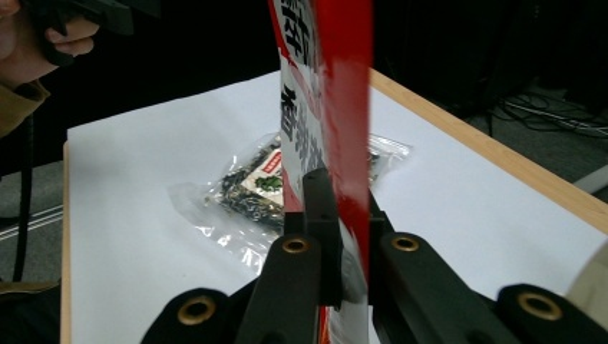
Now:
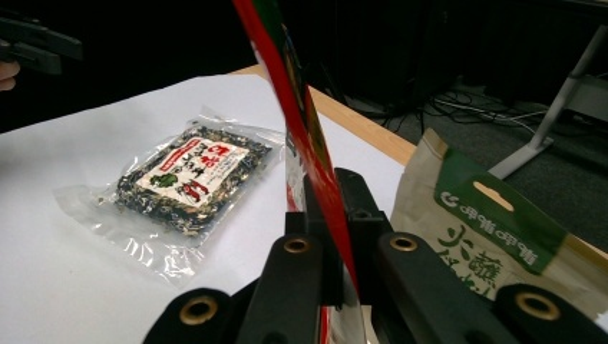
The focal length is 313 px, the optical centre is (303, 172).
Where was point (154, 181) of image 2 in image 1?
[259, 183]
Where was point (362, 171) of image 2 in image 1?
[483, 190]
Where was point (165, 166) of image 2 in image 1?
[268, 168]
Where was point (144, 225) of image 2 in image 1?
[252, 231]
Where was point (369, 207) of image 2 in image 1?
on the gripper
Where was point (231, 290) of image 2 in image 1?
hidden
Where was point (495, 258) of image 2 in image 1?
out of view
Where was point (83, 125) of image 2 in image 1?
[177, 116]
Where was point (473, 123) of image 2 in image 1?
[550, 131]
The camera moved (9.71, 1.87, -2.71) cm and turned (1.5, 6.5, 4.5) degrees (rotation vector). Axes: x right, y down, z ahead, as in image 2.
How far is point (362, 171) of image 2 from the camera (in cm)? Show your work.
Match in image 1: (483, 190)
Lens distortion: small
Without the rotation = (483, 190) rotated by (-1.5, -6.5, -4.5) degrees = (440, 185)
Parallax in x = 440 - 362 = 78 px
Pixels from centre = 440 - 303 = 137 px
Depth = (focal length * move right - pixels from centre * move ahead) / parallax = (313 * 9.71 - 137 * (-2.71)) / 78 = (3039.23 - (-371.27)) / 78 = 3410.5 / 78 = 43.7 cm
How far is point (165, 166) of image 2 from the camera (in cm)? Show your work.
Match in image 1: (268, 168)
Lens distortion: small
Without the rotation = (268, 168) rotated by (-1.5, -6.5, -4.5) degrees = (232, 180)
Parallax in x = 232 - 165 = 67 px
Pixels from centre = 232 - 303 = -71 px
Depth = (focal length * move right - pixels from centre * move ahead) / parallax = (313 * 9.71 - (-71) * (-2.71)) / 67 = (3039.23 - 192.41) / 67 = 2846.82 / 67 = 42.5 cm
